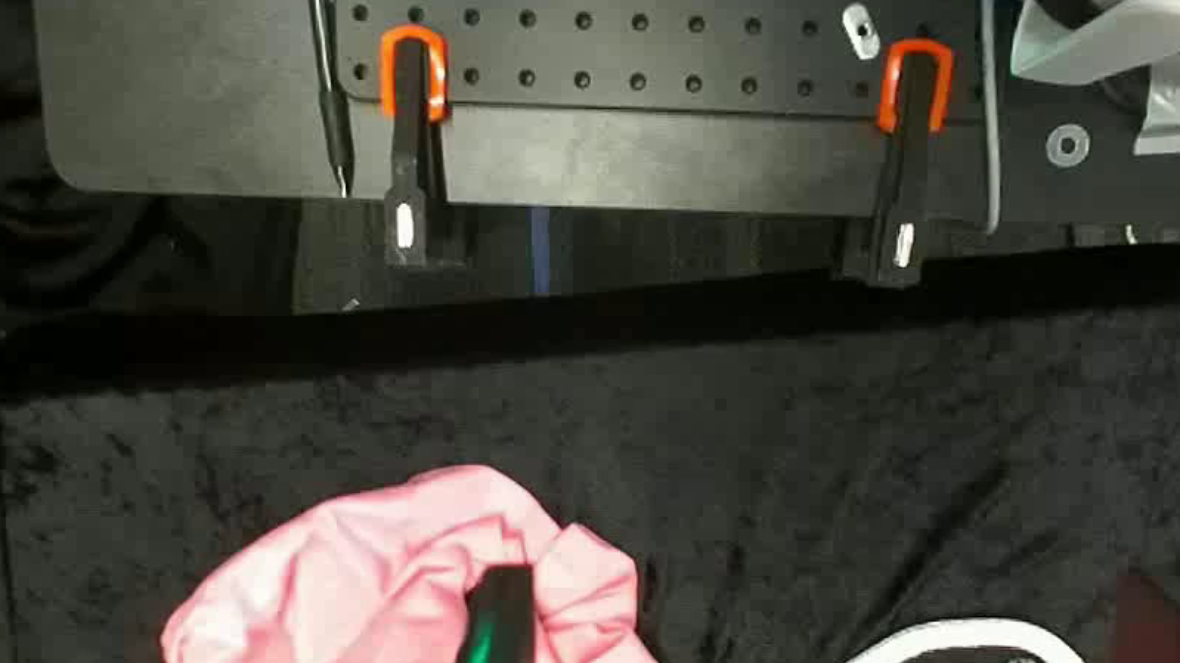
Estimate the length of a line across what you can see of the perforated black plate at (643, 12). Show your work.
Real size ≈ 28.7 cm
Edges: (338, 2), (977, 20)
Apparent size = √((977 − 338)² + (20 − 2)²) = 639 px
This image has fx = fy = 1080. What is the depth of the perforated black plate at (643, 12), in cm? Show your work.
Depth = focal length × real size ÷ apparent size = 1080 × 28.7 ÷ 639 = 48.5 cm
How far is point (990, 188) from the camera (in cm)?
50.4
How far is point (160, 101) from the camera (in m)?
0.509
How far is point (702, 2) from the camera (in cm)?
48.5
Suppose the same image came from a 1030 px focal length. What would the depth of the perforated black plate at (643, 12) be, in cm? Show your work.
Depth = focal length × real size ÷ apparent size = 1030 × 28.7 ÷ 639 = 46.3 cm
